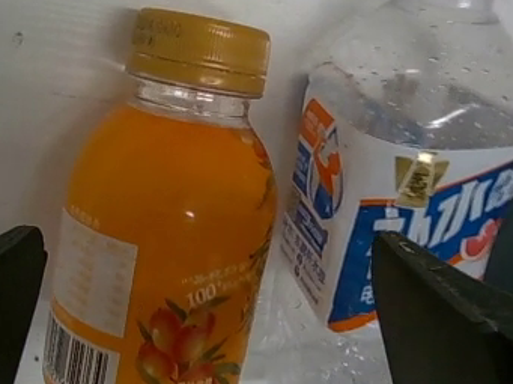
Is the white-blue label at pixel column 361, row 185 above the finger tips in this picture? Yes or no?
Yes
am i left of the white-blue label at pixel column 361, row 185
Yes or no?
Yes
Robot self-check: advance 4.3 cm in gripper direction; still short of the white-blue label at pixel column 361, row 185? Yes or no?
No
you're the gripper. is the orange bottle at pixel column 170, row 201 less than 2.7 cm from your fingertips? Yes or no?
Yes
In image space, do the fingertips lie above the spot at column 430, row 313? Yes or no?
Yes
